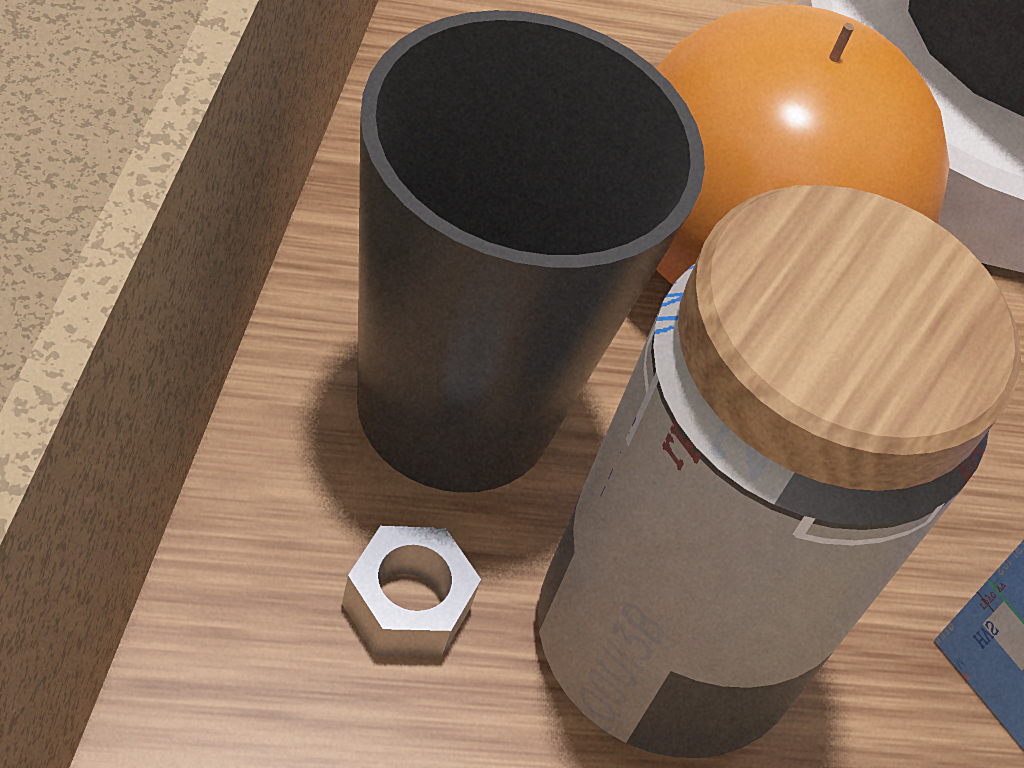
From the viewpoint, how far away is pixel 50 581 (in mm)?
262

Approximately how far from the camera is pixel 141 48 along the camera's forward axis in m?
0.446

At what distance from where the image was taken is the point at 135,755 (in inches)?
13.11

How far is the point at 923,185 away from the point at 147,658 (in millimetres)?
212

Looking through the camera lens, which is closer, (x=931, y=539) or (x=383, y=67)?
(x=383, y=67)

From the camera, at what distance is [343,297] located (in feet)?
1.355

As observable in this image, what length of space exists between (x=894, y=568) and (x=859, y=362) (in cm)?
5.1

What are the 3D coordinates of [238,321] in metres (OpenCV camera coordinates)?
(-0.066, -0.015, 0.385)

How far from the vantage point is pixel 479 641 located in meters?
0.363

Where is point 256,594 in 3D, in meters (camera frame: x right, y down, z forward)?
(-0.057, 0.047, 0.360)

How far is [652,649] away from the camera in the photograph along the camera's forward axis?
318 millimetres

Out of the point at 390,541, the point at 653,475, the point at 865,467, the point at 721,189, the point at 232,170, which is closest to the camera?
the point at 865,467

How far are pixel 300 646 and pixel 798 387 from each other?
14.5 centimetres

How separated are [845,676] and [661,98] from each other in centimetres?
14.2

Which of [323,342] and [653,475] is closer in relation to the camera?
[653,475]

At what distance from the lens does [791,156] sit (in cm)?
37.6

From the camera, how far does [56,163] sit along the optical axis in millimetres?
417

